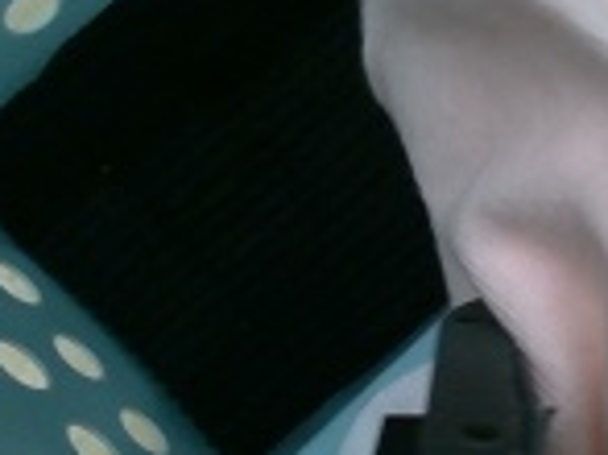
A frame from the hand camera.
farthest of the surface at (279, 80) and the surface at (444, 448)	surface at (279, 80)
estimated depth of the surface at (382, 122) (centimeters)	15.4
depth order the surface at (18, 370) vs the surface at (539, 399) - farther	surface at (18, 370)
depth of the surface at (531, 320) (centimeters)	9.2
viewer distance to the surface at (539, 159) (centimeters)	9.1
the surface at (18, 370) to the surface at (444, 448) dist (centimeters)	7.3
